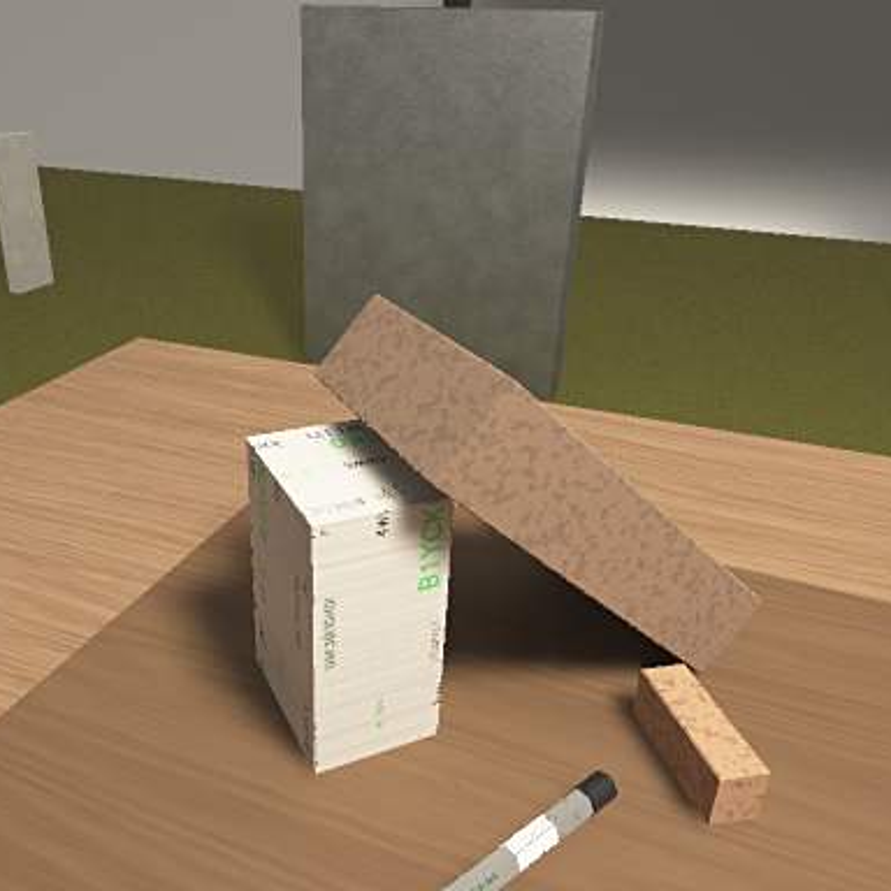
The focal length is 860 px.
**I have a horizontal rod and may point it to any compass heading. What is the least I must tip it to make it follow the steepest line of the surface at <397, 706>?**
90 degrees

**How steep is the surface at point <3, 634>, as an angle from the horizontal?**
0 degrees

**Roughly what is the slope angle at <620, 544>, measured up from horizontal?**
90 degrees

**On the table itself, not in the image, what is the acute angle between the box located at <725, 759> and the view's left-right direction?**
74 degrees

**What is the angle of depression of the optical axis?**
26 degrees

